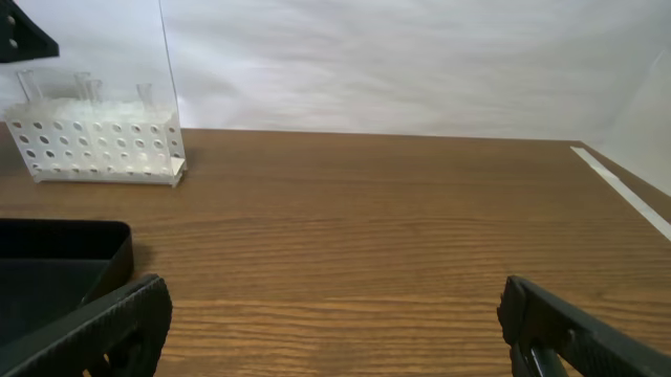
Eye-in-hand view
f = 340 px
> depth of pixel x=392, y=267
35.4 cm.
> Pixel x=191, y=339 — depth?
27.0 cm.
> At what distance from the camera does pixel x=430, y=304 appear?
31.6 cm.
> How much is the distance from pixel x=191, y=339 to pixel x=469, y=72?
57.4 cm.
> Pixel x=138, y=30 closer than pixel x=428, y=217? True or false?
False.
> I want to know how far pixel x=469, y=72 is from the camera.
59.2 cm.
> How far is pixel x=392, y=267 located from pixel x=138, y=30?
51.1 cm.
